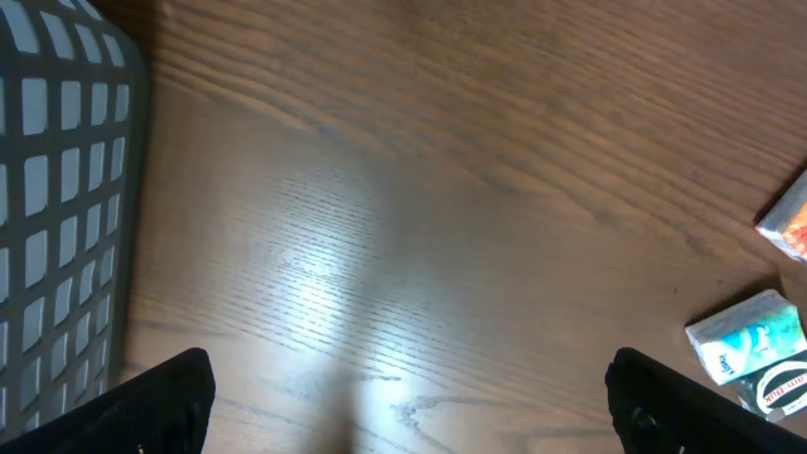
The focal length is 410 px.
Seen from the wrist camera, the dark green packet at (772, 390) is offset from the fingertips by 31.4 centimetres to the right.
Moving straight along its axis, the tool tip reaches the level of the dark green packet at (772, 390) after 18.1 centimetres.
Aligning the fingers with the dark green packet at (772, 390), as seen in the wrist camera, takes a vertical move of 20.5 centimetres down.
